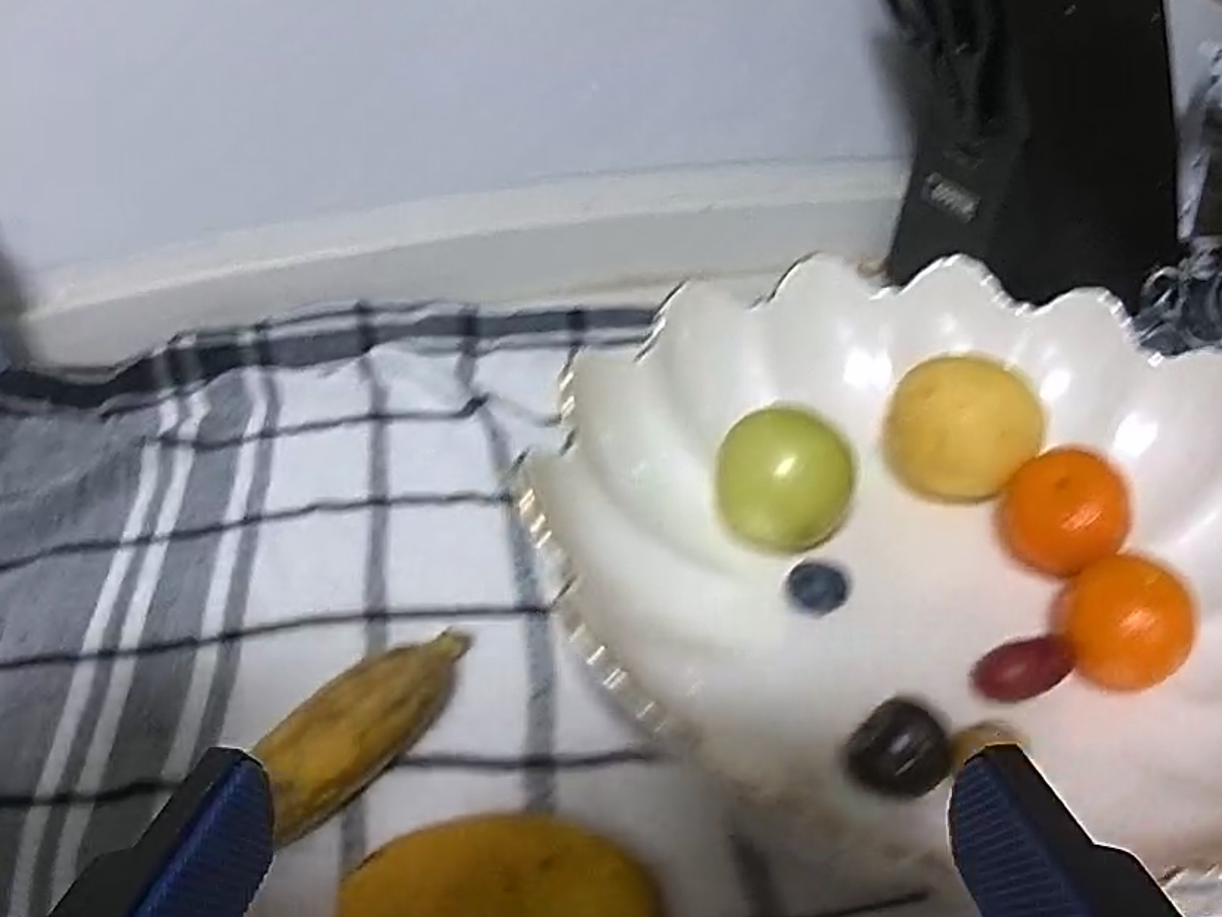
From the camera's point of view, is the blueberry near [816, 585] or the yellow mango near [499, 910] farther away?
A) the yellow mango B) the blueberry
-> B
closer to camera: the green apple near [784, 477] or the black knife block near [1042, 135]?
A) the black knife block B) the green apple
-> B
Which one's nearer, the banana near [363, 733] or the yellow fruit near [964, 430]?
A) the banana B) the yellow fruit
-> A
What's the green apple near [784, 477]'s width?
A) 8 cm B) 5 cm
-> B
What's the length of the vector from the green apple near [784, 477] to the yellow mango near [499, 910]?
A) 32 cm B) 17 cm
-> B
